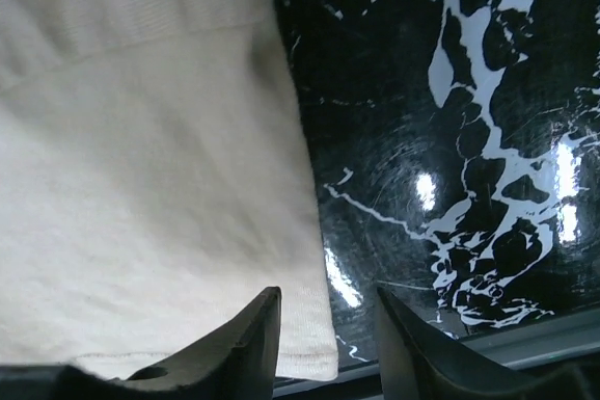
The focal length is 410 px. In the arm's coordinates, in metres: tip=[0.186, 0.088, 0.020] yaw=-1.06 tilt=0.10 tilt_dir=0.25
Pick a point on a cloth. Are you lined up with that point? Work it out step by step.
Cloth: pixel (155, 194)
Spot straight below the gripper: (325, 265)
Offset right in the image ≈ -0.055 m
Offset up in the image ≈ 0.040 m
Image right, in the arm's axes = (cos(yaw), sin(yaw)) = (cos(-1.06), sin(-1.06)) = (0.489, -0.872)
Image up, in the arm's axes = (-sin(yaw), cos(yaw)) = (0.872, 0.489)
Move = offset right × image right + offset up × image up = -0.055 × (0.489, -0.872) + 0.040 × (0.872, 0.489) = (0.008, 0.068) m
New position = tip + move = (0.186, 0.088) + (0.008, 0.068) = (0.194, 0.156) m
Distance to move = √(0.008² + 0.068²) = 0.068 m
Lined up (within 0.02 m)? 0.068 ≥ 0.02, so no
